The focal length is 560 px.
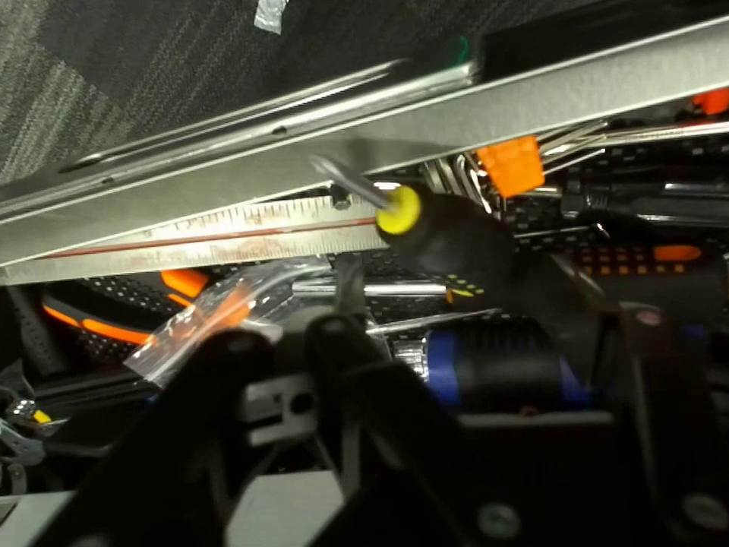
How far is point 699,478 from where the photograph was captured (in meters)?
0.073

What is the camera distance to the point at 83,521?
0.075 meters

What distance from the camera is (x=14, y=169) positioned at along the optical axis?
114.1cm

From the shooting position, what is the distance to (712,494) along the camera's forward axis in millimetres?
70

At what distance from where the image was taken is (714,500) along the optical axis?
2.73 inches

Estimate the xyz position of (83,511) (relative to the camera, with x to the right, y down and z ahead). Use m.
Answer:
(-0.038, 0.032, 0.076)

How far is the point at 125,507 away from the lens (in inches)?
3.03

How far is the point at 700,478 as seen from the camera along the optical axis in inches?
2.87

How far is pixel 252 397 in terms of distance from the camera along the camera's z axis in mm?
107

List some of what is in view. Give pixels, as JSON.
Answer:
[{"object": "metal ruler", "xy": [254, 232]}, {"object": "blue-banded handle", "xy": [490, 368]}]

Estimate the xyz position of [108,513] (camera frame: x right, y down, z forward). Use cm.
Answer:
(-3.5, 3.2, 7.6)
